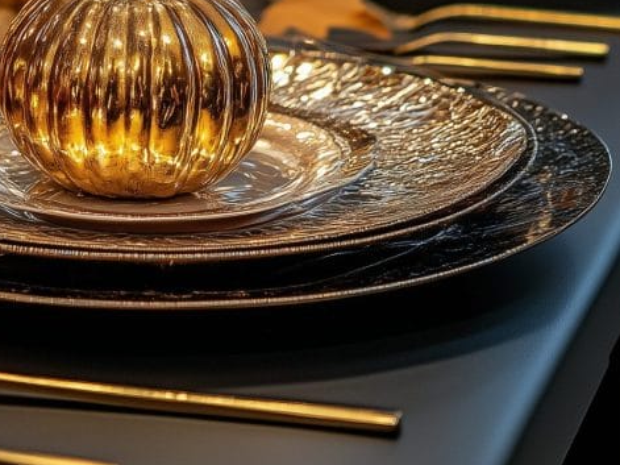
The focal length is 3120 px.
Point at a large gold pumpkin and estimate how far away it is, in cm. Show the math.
Location: (132, 77)
Endpoints: (0, 55), (267, 99)
Size in the image = sqrt((267 - 0)^2 + (99 - 55)^2) = 271 px
Actual size ≈ 10.0 cm
Depth = focal length * actual size / size in the image = 3120 * 10.0 / 271 = 115.1 cm
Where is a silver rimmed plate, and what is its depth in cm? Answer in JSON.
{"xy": [186, 282], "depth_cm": 109.7}
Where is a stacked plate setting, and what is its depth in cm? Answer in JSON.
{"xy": [220, 245], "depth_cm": 108.3}
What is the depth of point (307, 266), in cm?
111.3
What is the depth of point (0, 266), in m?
1.109
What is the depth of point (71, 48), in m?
1.145
